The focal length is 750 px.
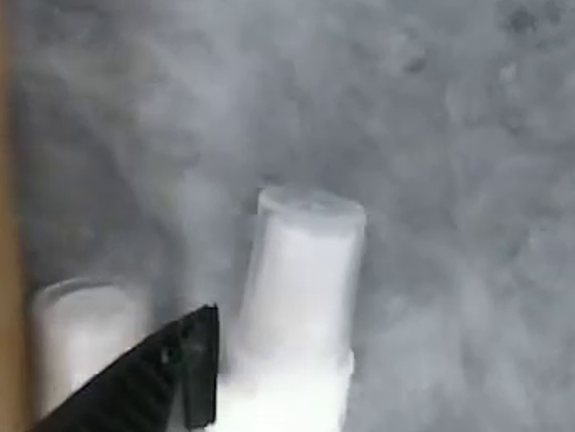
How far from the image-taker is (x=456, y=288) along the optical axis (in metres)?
0.14

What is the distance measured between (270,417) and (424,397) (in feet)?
0.13

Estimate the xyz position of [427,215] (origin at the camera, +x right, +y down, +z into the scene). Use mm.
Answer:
(25, 0, 133)

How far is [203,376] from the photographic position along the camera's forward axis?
0.12 metres

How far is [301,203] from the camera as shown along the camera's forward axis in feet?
0.41

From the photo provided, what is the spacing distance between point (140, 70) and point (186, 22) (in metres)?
0.01

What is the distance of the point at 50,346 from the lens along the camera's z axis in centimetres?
13.5

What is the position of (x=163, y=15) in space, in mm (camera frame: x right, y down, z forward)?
(-21, -33, 125)

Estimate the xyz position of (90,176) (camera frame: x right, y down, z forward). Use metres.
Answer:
(-0.035, -0.007, 0.133)

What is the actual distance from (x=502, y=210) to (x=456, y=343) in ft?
0.09

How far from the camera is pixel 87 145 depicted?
5.19 inches

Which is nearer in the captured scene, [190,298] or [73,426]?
[73,426]

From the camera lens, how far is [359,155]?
0.428 ft

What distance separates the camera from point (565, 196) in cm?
13.1

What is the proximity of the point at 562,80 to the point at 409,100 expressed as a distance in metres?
0.03

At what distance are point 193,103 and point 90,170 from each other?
0.87 inches

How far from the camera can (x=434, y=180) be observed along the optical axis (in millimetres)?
131

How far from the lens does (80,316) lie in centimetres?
13.5

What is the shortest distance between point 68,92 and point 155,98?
15mm

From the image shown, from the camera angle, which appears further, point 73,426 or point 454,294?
point 454,294
